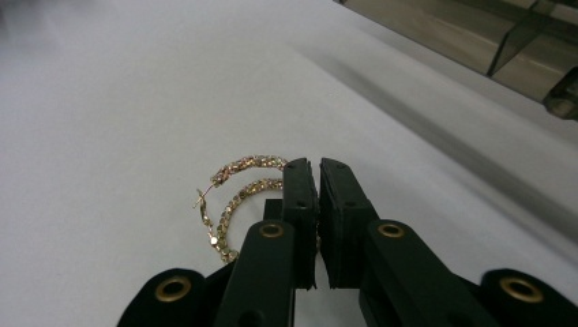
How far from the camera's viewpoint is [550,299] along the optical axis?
51mm

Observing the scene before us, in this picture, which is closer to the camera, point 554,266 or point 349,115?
point 554,266

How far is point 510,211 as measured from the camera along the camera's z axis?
0.105m

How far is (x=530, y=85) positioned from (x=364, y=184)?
63mm

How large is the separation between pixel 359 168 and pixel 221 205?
0.062 meters

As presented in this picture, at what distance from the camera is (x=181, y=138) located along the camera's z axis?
158 millimetres

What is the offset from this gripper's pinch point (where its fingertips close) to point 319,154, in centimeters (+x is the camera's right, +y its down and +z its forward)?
(0.5, -1.0, 2.2)

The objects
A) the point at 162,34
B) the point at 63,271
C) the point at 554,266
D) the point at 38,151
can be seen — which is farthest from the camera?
the point at 162,34

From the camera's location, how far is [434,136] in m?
0.127

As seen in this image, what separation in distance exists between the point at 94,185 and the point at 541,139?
0.676ft

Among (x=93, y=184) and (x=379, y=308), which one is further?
(x=93, y=184)

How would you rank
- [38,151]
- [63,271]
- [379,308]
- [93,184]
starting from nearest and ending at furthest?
[379,308] → [63,271] → [93,184] → [38,151]

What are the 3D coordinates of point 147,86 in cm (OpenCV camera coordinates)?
(-8.9, -4.9, 18.8)

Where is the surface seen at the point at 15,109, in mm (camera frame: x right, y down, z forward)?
(-191, -37, 206)

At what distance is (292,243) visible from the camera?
0.065m

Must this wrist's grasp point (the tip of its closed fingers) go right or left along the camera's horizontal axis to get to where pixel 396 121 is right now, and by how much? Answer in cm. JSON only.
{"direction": "right", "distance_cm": 4.0}

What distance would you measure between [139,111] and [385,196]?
147 mm

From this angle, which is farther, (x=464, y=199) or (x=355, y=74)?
(x=355, y=74)

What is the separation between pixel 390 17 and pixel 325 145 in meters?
0.058

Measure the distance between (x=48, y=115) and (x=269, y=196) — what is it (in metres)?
0.172

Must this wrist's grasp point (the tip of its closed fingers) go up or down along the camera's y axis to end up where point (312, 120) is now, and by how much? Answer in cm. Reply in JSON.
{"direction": "up", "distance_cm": 2.7}

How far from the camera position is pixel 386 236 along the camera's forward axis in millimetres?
67

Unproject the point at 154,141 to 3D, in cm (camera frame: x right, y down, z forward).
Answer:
(-7.3, -1.2, 16.1)

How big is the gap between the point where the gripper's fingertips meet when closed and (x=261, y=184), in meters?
0.030

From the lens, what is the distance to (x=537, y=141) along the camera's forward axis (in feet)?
0.382

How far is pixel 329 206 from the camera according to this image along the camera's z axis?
8.2 cm

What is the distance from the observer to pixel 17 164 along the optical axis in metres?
0.176
